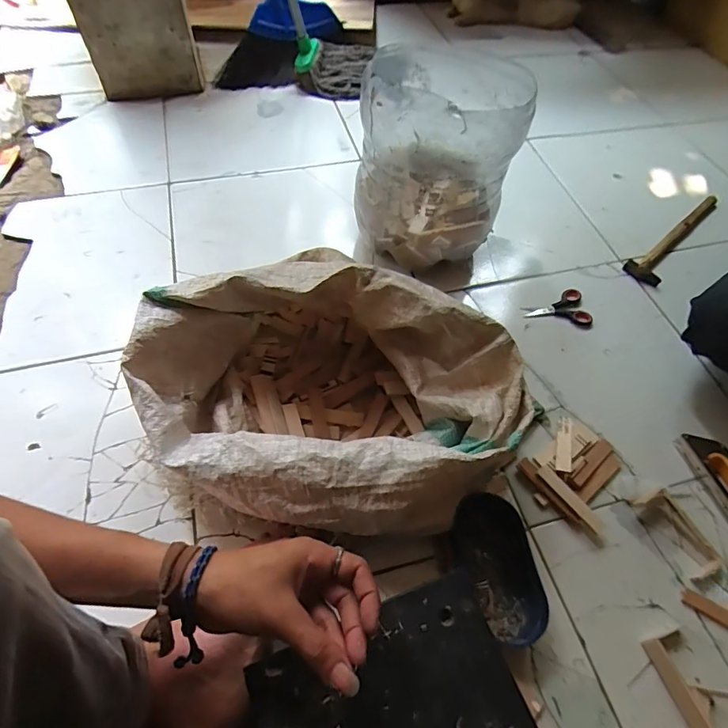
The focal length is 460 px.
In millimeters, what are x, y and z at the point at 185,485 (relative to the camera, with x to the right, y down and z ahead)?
(-220, 150, 562)

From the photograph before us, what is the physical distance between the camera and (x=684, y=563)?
1.823 feet

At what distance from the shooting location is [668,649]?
504mm

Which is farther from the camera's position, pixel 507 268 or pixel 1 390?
pixel 507 268

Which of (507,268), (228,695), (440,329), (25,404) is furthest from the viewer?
(507,268)

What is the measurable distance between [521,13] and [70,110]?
48.12 inches

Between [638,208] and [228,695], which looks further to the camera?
[638,208]

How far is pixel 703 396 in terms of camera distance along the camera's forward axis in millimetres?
694

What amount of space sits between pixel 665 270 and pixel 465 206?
1.326ft

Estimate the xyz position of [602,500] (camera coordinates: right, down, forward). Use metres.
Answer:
(0.312, 0.178, 0.596)

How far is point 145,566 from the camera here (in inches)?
12.74

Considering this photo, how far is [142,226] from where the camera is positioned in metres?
0.82

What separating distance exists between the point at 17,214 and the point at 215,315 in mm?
546

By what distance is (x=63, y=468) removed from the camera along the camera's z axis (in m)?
0.59

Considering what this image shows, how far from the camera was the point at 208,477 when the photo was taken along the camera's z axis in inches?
18.87

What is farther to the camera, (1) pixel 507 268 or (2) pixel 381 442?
(1) pixel 507 268

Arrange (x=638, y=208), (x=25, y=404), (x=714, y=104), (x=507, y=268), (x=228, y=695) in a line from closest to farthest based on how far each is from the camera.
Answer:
(x=228, y=695) → (x=25, y=404) → (x=507, y=268) → (x=638, y=208) → (x=714, y=104)

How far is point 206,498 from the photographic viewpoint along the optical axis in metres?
0.56

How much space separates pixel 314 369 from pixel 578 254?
1.900 ft

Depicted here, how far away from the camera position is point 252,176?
0.93 m

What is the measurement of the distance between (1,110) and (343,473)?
1.11 metres

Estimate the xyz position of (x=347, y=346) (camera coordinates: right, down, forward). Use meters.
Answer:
(-0.024, -0.026, 0.673)

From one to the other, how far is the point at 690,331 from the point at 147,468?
747mm
